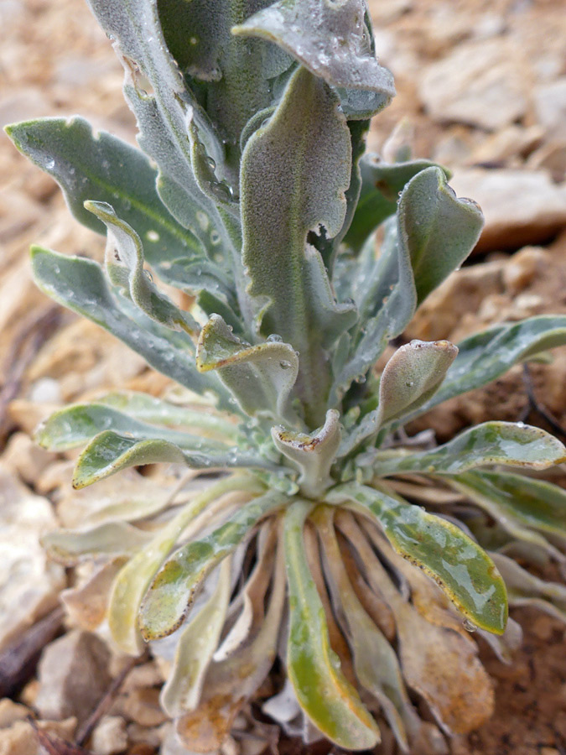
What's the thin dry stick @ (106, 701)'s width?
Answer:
About 0.003 meters
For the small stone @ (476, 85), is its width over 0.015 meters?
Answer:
Yes
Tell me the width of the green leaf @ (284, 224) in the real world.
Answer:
About 0.019 meters
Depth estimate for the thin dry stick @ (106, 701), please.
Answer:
About 0.222 meters
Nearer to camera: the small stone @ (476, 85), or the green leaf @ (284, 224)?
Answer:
The green leaf
